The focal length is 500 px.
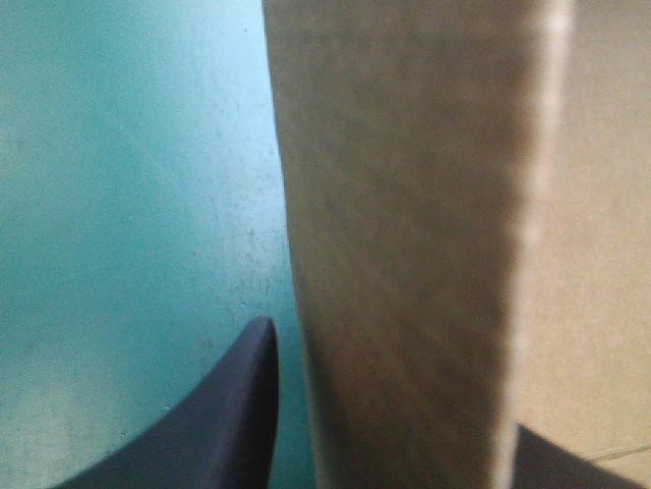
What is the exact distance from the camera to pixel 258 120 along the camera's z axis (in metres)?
0.348

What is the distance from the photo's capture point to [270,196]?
339 mm

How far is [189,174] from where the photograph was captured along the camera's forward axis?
0.338m

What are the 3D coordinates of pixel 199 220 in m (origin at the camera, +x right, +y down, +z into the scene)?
(-0.080, 0.001, 0.333)

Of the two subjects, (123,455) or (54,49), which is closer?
(123,455)

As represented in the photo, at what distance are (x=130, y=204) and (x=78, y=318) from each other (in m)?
0.078

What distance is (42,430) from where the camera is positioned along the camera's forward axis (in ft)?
1.001

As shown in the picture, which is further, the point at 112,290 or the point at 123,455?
the point at 112,290

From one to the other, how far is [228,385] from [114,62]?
323 millimetres

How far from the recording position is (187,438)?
2.77 inches

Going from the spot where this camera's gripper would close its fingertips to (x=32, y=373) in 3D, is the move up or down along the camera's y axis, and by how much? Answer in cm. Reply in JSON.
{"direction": "down", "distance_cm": 6.3}

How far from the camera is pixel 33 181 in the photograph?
0.332 metres

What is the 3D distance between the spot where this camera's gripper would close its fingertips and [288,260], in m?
0.211

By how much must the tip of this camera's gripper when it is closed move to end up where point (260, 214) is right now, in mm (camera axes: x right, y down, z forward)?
(-42, -35, 216)

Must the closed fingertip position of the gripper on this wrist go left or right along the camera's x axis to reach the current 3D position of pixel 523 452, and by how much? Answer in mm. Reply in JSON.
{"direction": "right", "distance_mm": 25}

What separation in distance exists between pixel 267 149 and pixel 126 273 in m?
0.122

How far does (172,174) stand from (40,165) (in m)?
0.085

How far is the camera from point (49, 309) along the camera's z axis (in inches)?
12.51

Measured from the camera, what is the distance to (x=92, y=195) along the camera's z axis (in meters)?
0.332

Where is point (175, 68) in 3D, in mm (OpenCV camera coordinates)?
(-101, -105, 351)

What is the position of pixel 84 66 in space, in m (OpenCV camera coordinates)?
(-0.162, -0.105, 0.348)

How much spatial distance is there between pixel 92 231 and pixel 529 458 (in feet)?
1.042

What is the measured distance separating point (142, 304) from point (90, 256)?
0.046 metres

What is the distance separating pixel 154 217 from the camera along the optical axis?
33.2 centimetres
